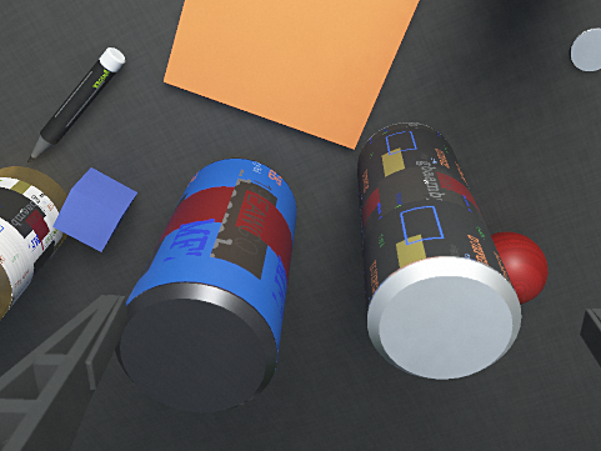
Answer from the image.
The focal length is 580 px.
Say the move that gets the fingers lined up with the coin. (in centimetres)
Right: 12.7 cm, up: 2.9 cm.
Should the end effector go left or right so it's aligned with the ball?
Right.
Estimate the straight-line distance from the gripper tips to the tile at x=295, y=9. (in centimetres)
18.4 cm.
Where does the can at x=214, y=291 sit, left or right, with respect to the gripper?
Left.
